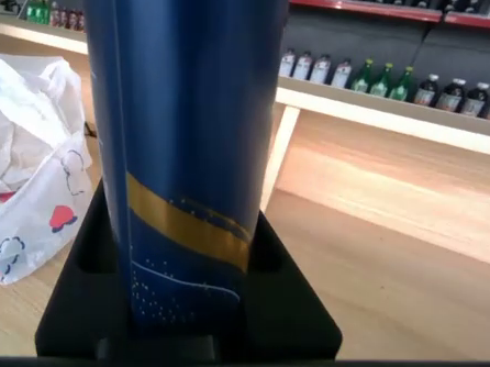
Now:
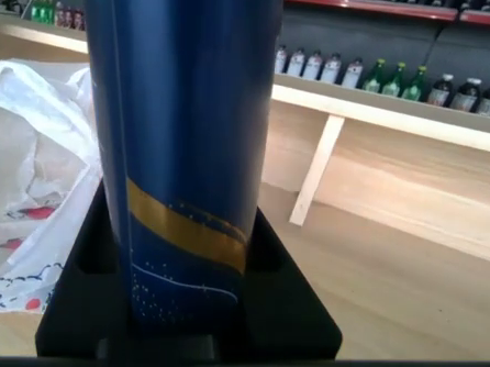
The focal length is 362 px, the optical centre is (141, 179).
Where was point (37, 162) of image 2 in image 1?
[14, 151]
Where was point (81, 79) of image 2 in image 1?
[53, 72]
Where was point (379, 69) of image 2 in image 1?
[367, 70]
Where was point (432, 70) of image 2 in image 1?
[418, 71]
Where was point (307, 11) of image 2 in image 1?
[297, 12]
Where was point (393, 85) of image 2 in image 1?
[381, 85]
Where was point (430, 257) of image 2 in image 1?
[384, 243]
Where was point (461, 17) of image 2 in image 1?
[446, 18]
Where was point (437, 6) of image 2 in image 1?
[423, 7]
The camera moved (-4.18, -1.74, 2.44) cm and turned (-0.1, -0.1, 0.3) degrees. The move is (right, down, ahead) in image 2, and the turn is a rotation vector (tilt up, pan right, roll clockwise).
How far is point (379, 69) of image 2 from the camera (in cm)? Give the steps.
In image 1: (367, 70)
Lens distortion: small
Without the rotation = (367, 70) rotated by (0.1, 0.1, -0.3) degrees = (367, 68)
Disparity in x = 367 - 379 = -12 px
Pixels from centre = 367 - 141 = 226 px
Depth = (focal length × move right - pixels from centre × move ahead) / disparity = (362 × (-4.18) - 226 × 2.44) / (-12) = (-1513.16 - 551.44) / (-12) = -2064.6 / (-12) = 172.0 cm
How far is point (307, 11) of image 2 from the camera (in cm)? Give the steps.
In image 1: (297, 12)
Lens distortion: small
Without the rotation = (297, 12) rotated by (0.1, 0.1, -0.3) degrees = (297, 10)
Disparity in x = 297 - 307 = -10 px
Pixels from centre = 297 - 141 = 156 px
Depth = (focal length × move right - pixels from centre × move ahead) / disparity = (362 × (-4.18) - 156 × 2.44) / (-10) = (-1513.16 - 380.64) / (-10) = -1893.8 / (-10) = 189.4 cm
